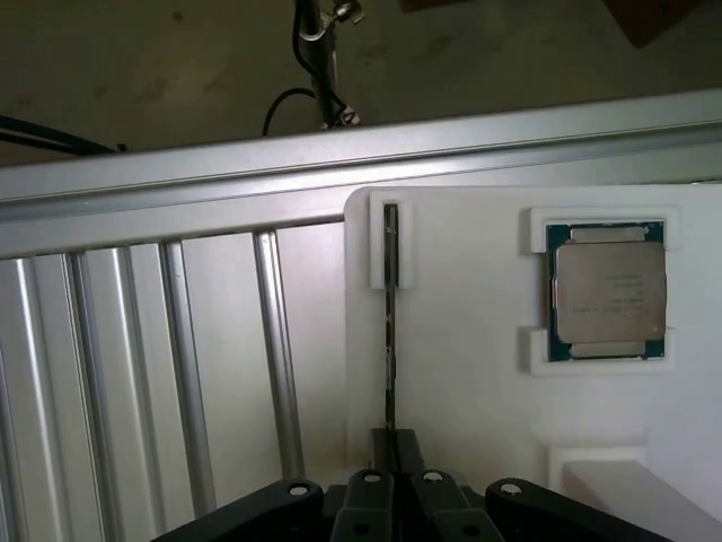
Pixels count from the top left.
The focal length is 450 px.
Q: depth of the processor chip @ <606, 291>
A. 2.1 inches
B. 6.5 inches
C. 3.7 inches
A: B. 6.5 inches
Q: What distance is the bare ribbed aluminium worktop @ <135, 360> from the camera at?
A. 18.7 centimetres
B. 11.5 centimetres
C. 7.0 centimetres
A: A. 18.7 centimetres
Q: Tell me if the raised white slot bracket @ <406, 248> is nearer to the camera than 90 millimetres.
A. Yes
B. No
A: B. No
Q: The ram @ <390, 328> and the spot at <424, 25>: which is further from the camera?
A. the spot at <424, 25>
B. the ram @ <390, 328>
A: A. the spot at <424, 25>
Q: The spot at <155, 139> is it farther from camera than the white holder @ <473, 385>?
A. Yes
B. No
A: A. Yes
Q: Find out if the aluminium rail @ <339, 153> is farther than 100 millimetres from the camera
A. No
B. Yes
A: B. Yes
